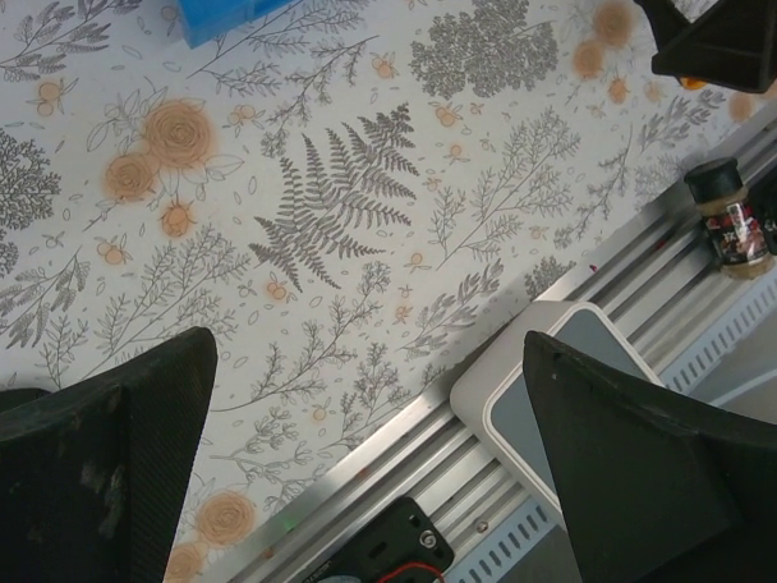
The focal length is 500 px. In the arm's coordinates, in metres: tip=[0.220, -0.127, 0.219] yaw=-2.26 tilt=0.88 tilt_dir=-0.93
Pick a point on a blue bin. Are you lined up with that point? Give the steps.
Blue bin: at (219, 0)
Spot straight below the gripper: (287, 296)
Offset right in the picture ≈ -0.045 m
Offset up in the picture ≈ 0.171 m
Picture right, in the arm's axes = (cos(yaw), sin(yaw)) = (cos(-2.26), sin(-2.26)) = (-0.636, -0.772)
Picture up, in the arm's axes = (-sin(yaw), cos(yaw)) = (0.772, -0.636)
Move = offset right · picture right + offset up · picture up = -0.045 · (-0.636, -0.772) + 0.171 · (0.772, -0.636) = (0.161, -0.074) m
Target = tip + move = (0.220, -0.127) + (0.161, -0.074) = (0.381, -0.201) m
Length of the move = √(0.161² + (-0.074)²) = 0.177 m
Lined up (within 0.02 m)? 0.177 ≥ 0.02, so no
